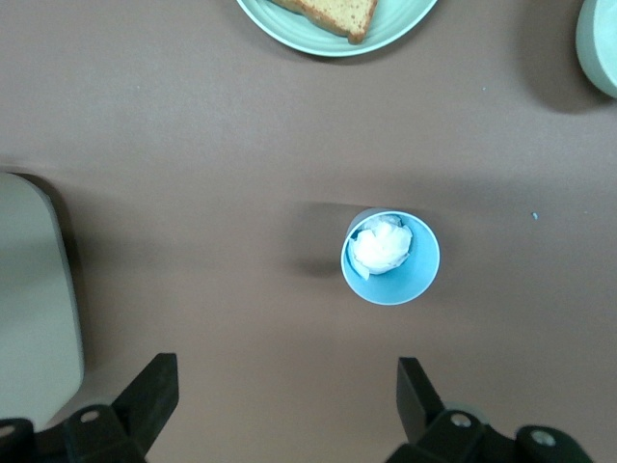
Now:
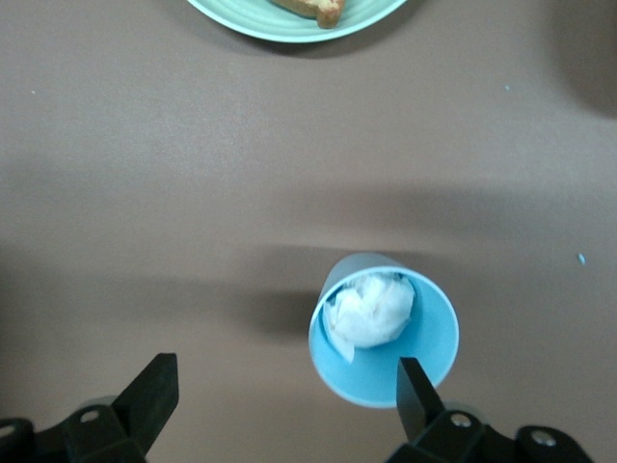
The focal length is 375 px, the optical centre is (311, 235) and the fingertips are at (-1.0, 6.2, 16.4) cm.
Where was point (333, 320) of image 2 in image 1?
[355, 251]
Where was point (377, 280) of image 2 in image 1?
[386, 225]
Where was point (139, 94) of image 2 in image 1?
[215, 89]
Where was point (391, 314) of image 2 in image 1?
[395, 250]
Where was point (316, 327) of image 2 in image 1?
[344, 255]
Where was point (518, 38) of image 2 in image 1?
[493, 52]
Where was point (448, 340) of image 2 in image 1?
[432, 266]
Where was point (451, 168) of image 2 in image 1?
[441, 147]
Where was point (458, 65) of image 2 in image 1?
[448, 71]
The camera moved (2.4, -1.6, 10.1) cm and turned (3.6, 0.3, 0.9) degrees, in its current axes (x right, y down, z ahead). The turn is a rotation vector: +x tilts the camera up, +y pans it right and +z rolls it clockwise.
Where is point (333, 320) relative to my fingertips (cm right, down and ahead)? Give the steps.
Same point in image 1: (355, 251)
Lens distortion: small
Without the rotation = (355, 251) rotated by (-3.6, -0.3, -0.9) degrees = (354, 274)
Disparity in y = 274 - 320 = -46 px
Pixels from centre = 274 - 235 = 39 px
Depth = (focal length * move down - pixels from centre * move ahead) / disparity = (375 * (-1.6) - 39 * 10.1) / (-46) = (-600 - 393.9) / (-46) = -993.9 / (-46) = 21.6 cm
Right of the camera = (x - centre x) * depth / focal length = (333 - 311) * 21.6 / 375 = 1.3 cm
Down from the camera = (y - centre y) * depth / focal length = (320 - 235) * 21.6 / 375 = 4.9 cm
Offset = (right, down, depth) - fingertips = (1.3, 4.9, 21.6) - (-1.0, 6.2, 16.4) = (2.3, -1.3, 5.2) cm
Between the fingers? no
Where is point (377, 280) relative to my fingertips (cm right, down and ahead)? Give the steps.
Same point in image 1: (386, 225)
Lens distortion: small
Without the rotation = (386, 225) rotated by (-3.6, -0.3, -0.9) degrees = (384, 247)
Disparity in y = 247 - 280 = -33 px
Pixels from centre = 247 - 235 = 12 px
Depth = (focal length * move down - pixels from centre * move ahead) / disparity = (375 * (-1.6) - 12 * 10.1) / (-33) = (-600 - 121.2) / (-33) = -721.2 / (-33) = 21.9 cm
Right of the camera = (x - centre x) * depth / focal length = (377 - 311) * 21.9 / 375 = 3.9 cm
Down from the camera = (y - centre y) * depth / focal length = (280 - 235) * 21.9 / 375 = 2.6 cm
Offset = (right, down, depth) - fingertips = (3.9, 2.6, 21.9) - (-1.0, 6.2, 16.4) = (4.9, -3.6, 5.5) cm
Between the fingers? no
